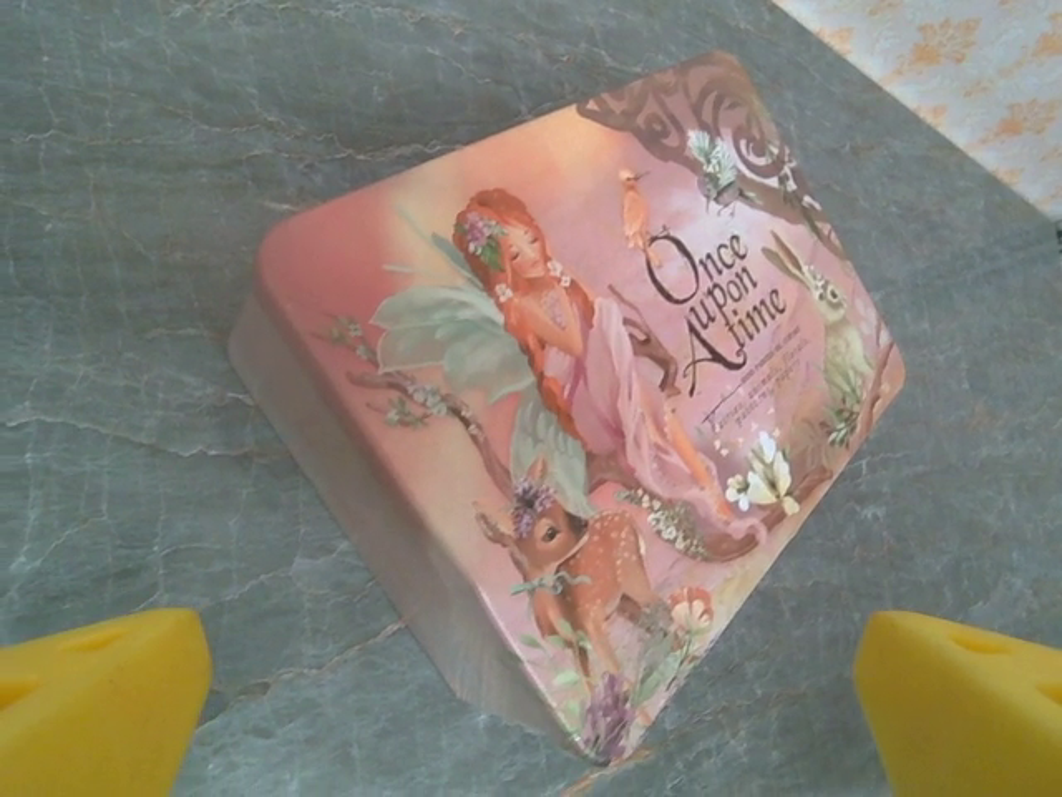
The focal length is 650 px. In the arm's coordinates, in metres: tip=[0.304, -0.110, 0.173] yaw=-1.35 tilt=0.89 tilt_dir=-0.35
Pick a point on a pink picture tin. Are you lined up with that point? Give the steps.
Pink picture tin: at (565, 417)
Where the gripper would land if lowered vertically: (281, 604)
Error right in the image ≈ 0.061 m
Error up in the image ≈ 0.056 m
Image right, in the arm's axes = (cos(yaw), sin(yaw)) = (cos(-1.35), sin(-1.35)) = (0.219, -0.976)
Image up, in the arm's axes = (-sin(yaw), cos(yaw)) = (0.976, 0.219)
Move = error right × image right + error up × image up = 0.061 × (0.219, -0.976) + 0.056 × (0.976, 0.219) = (0.068, -0.047) m
Goal = tip + move = (0.304, -0.110) + (0.068, -0.047) = (0.372, -0.157) m
Distance to move = √(0.068² + (-0.047)²) = 0.083 m
Lined up (within 0.02 m)? 0.083 ≥ 0.02, so no
